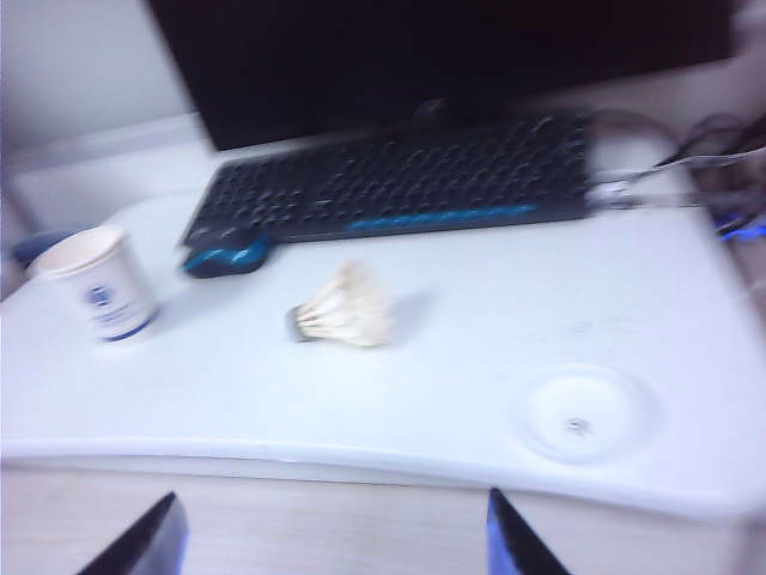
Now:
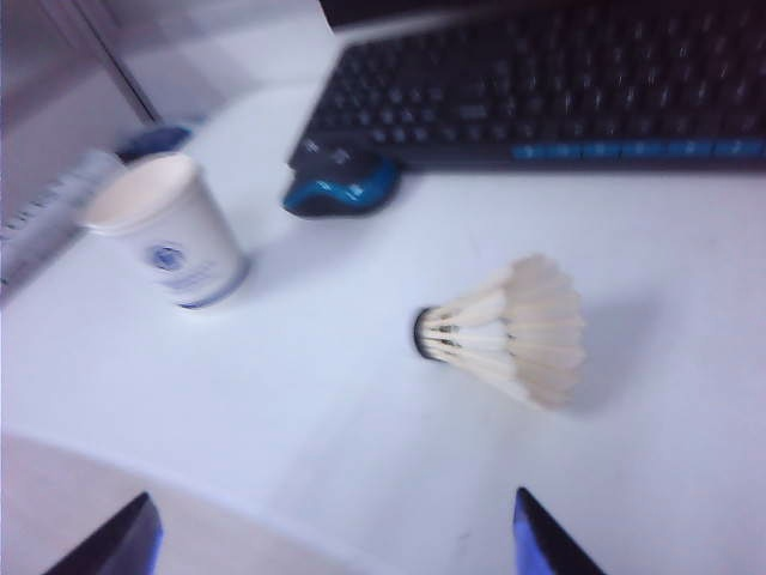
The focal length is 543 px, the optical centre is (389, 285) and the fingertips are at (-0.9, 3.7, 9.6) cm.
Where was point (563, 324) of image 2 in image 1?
[381, 304]
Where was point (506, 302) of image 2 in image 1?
[345, 297]
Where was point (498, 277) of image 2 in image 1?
[336, 281]
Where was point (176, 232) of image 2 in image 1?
[107, 277]
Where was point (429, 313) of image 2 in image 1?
[299, 310]
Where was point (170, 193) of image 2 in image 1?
[104, 246]
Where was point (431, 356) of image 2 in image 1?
[304, 334]
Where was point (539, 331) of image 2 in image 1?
[368, 310]
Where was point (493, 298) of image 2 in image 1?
[336, 295]
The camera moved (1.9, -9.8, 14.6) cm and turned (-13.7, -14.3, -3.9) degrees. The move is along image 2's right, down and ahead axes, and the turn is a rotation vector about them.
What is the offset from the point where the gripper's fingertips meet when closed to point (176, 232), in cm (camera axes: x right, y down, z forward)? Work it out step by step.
Match in image 1: (107, 277)
Lens distortion: small
With the camera's turn undone = (107, 277) rotated by (13.7, 14.3, 3.9) degrees = (261, 136)
Shift in y = 136 - 232 = -96 px
Pixels from centre = 136 - 285 = -149 px
Depth = (focal length × move down - pixels from centre × move ahead) / shift = (543 × (-9.8) - (-149) × 14.6) / (-96) = (-5321.4 - (-2175.4)) / (-96) = -3146 / (-96) = 32.8 cm
Right of the camera = (x - centre x) × depth / focal length = (176 - 389) × 32.8 / 543 = -12.9 cm
Down from the camera = (y - centre y) × depth / focal length = (232 - 285) × 32.8 / 543 = -3.2 cm
Offset = (right, down, depth) - fingertips = (-12.9, -3.2, 32.8) - (-0.9, 3.7, 9.6) = (-12.0, -6.9, 23.2) cm
Would closing now pinch that exact spot? no
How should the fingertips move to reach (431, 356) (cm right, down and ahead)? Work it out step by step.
Match in image 1: (304, 334)
Lens distortion: small
With the camera's turn undone = (304, 334) rotated by (13.7, 14.3, 3.9) degrees = (442, 202)
Shift in y = 202 - 356 = -154 px
Pixels from centre = 202 - 285 = -83 px
Depth = (focal length × move down - pixels from centre × move ahead) / shift = (543 × (-9.8) - (-83) × 14.6) / (-154) = (-5321.4 - (-1211.8)) / (-154) = -4109.6 / (-154) = 26.7 cm
Right of the camera = (x - centre x) × depth / focal length = (431 - 389) × 26.7 / 543 = 2.1 cm
Down from the camera = (y - centre y) × depth / focal length = (356 - 285) × 26.7 / 543 = 3.5 cm
Offset = (right, down, depth) - fingertips = (2.1, 3.5, 26.7) - (-0.9, 3.7, 9.6) = (3.0, -0.2, 17.1) cm
Would closing now pinch that exact spot? no
